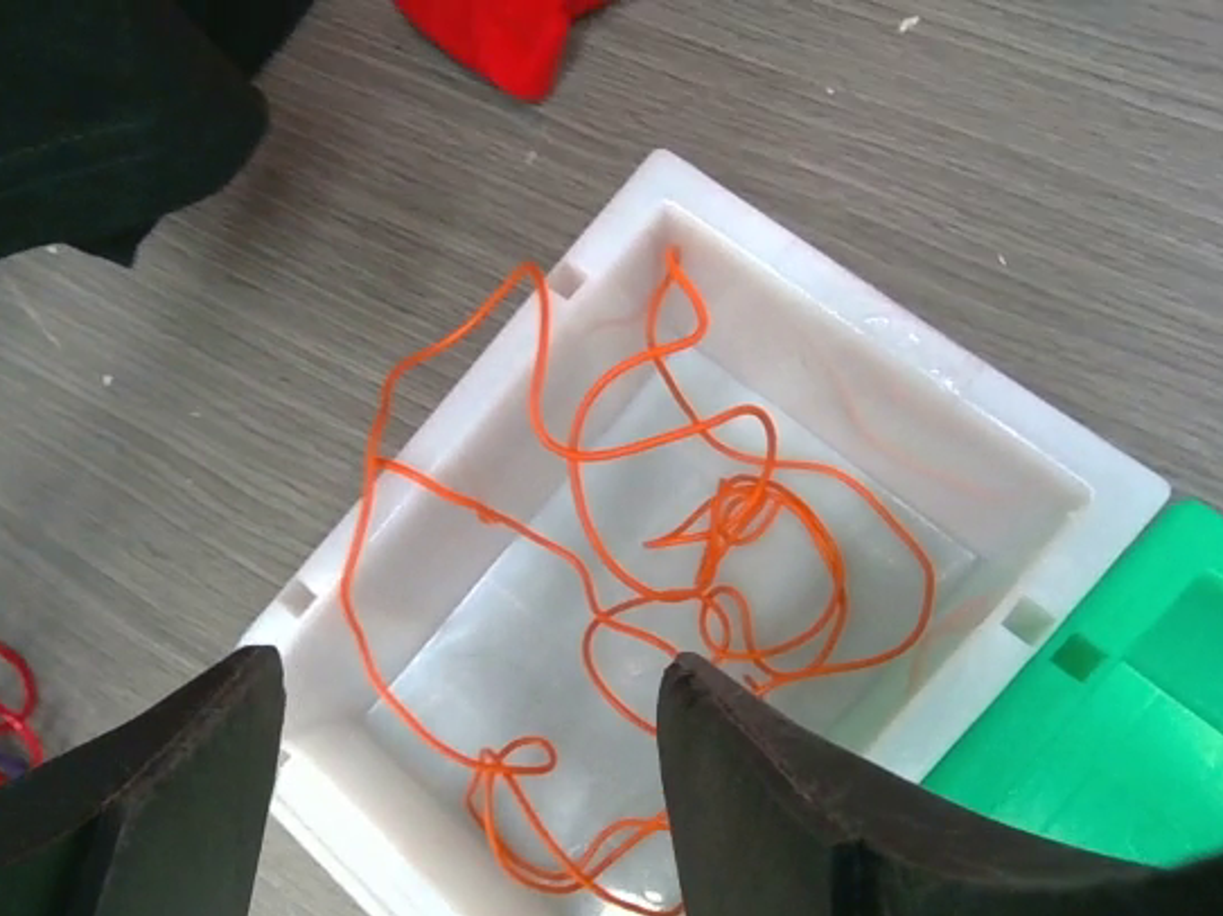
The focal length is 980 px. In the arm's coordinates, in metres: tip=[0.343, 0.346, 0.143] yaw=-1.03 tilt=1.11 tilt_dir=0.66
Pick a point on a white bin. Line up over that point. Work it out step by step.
White bin: at (1023, 501)
Going straight down, the gripper lands at: (581, 713)
Offset right in the picture ~ 0.100 m
Offset up in the picture ~ 0.038 m
Picture right, in the arm's axes = (cos(yaw), sin(yaw)) = (cos(-1.03), sin(-1.03)) = (0.515, -0.857)
Picture up, in the arm's axes = (-sin(yaw), cos(yaw)) = (0.857, 0.515)
Move = offset right * picture right + offset up * picture up = 0.100 * (0.515, -0.857) + 0.038 * (0.857, 0.515) = (0.084, -0.066) m
New position = tip + move = (0.343, 0.346) + (0.084, -0.066) = (0.427, 0.280) m
Length of the move = sqrt(0.084**2 + (-0.066)**2) = 0.107 m
Already lined up (within 0.02 m)? 0.107 >= 0.02, so no
